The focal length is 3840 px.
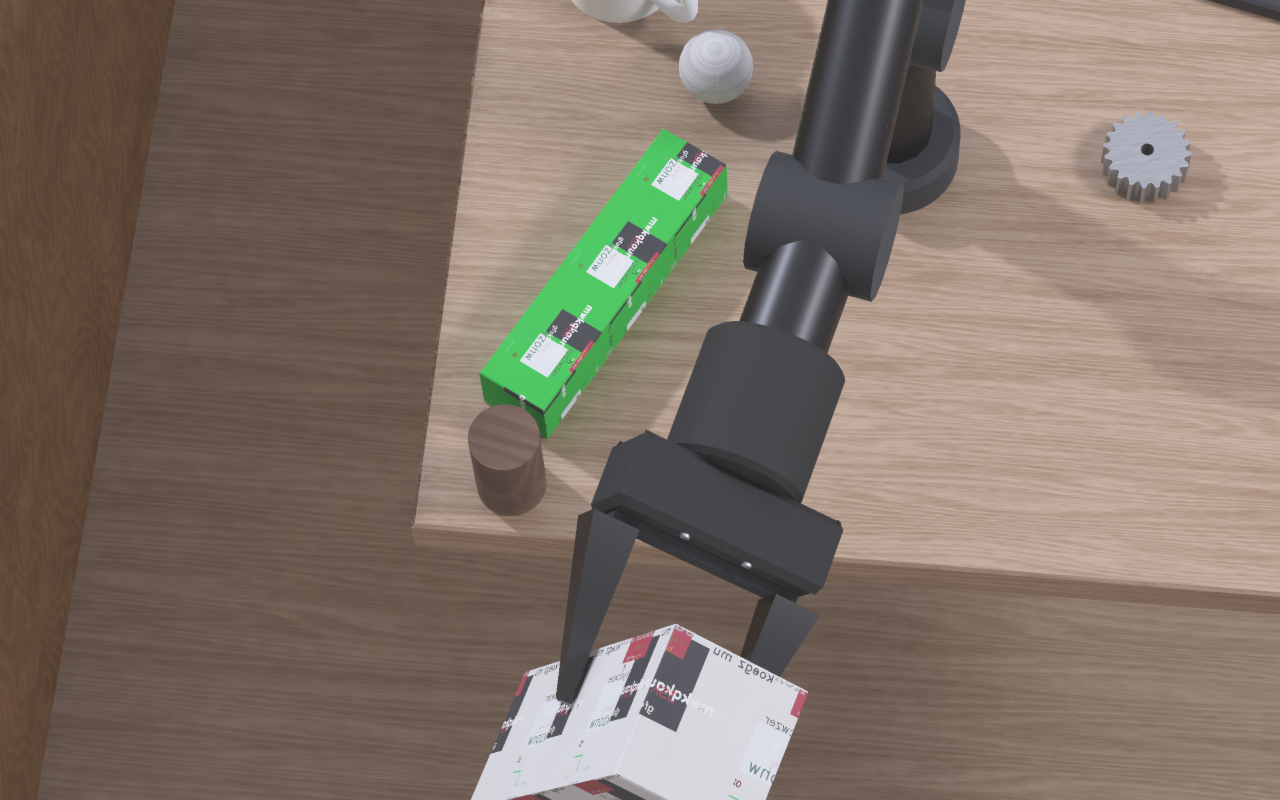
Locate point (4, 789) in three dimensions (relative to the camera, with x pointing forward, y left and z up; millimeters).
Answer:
(2739, 454, -278)

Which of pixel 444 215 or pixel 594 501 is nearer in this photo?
pixel 594 501

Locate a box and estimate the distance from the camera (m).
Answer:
(606, 281), 2.138 m

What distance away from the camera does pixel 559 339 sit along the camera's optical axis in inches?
83.64

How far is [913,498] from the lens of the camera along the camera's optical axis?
2119mm

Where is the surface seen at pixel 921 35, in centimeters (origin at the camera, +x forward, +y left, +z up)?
(202.1, -14.8, 19.2)

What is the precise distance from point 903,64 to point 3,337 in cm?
94.5

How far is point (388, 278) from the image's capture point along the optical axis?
3012mm

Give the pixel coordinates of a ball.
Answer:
(715, 66)

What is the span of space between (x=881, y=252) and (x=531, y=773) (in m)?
0.307

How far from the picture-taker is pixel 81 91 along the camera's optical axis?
281.3 cm

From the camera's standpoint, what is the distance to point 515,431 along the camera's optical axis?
207.4 cm

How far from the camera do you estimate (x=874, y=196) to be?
6.125 feet

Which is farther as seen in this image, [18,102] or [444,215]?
[444,215]

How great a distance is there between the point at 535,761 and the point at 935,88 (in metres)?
0.555

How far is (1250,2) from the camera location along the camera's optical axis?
2.227m

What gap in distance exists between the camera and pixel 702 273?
2181mm

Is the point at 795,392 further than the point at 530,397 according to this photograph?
No

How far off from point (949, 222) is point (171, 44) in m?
1.089
